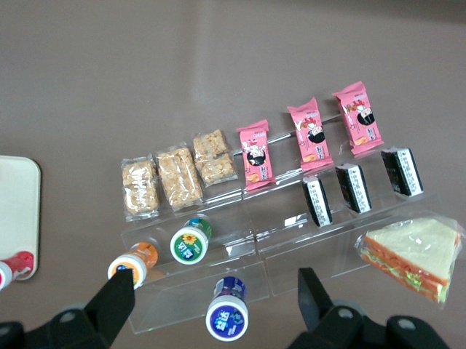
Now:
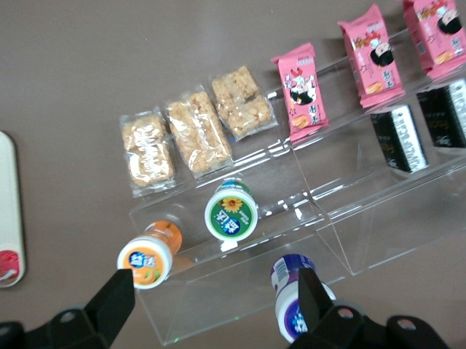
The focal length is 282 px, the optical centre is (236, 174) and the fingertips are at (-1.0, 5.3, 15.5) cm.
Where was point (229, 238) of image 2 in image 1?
[186, 262]
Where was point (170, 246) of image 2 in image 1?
[146, 263]
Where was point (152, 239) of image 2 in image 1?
[133, 257]
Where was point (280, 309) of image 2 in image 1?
[208, 313]
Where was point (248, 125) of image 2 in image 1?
[215, 176]
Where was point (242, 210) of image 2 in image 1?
[196, 243]
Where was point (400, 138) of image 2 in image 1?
[313, 202]
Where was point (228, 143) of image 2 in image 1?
[200, 187]
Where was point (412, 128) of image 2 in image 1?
[321, 196]
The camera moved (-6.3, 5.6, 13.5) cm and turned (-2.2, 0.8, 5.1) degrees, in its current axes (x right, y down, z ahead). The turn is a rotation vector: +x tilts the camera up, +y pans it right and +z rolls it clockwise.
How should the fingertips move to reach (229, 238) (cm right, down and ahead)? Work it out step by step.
In image 1: (186, 262)
Lens distortion: small
Without the rotation = (186, 262) rotated by (2.2, -0.8, -5.1) degrees = (190, 255)
Shift in x = 190 − 229 = -39 px
Pixels from centre = 190 − 236 = -46 px
Depth = (focal length × move right − pixels from centre × move ahead) / shift = (282 × (-6.3) − (-46) × 13.5) / (-39) = (-1776.6 − (-621)) / (-39) = -1155.6 / (-39) = 29.6 cm
Right of the camera = (x − centre x) × depth / focal length = (229 − 236) × 29.6 / 282 = -0.7 cm
Down from the camera = (y − centre y) × depth / focal length = (238 − 174) × 29.6 / 282 = 6.7 cm
Offset = (right, down, depth) − fingertips = (-0.7, 6.7, 29.6) − (-1.0, 5.3, 15.5) = (0.3, 1.4, 14.1) cm
Would closing now pinch that exact spot? no
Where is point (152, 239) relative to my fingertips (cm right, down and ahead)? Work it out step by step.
In image 1: (133, 257)
Lens distortion: small
Without the rotation = (133, 257) rotated by (2.2, -0.8, -5.1) degrees = (137, 255)
Shift in y = 255 − 239 = 16 px
Pixels from centre = 255 − 174 = 81 px
Depth = (focal length × move down − pixels from centre × move ahead) / shift = (282 × 5.6 − 81 × 13.5) / 16 = (1579.2 − 1093.5) / 16 = 485.7 / 16 = 30.4 cm
Right of the camera = (x − centre x) × depth / focal length = (152 − 236) × 30.4 / 282 = -9.1 cm
Down from the camera = (y − centre y) × depth / focal length = (239 − 174) × 30.4 / 282 = 7.0 cm
Offset = (right, down, depth) − fingertips = (-9.1, 7.0, 30.4) − (-1.0, 5.3, 15.5) = (-8.1, 1.7, 14.9) cm
Would closing now pinch that exact spot? no
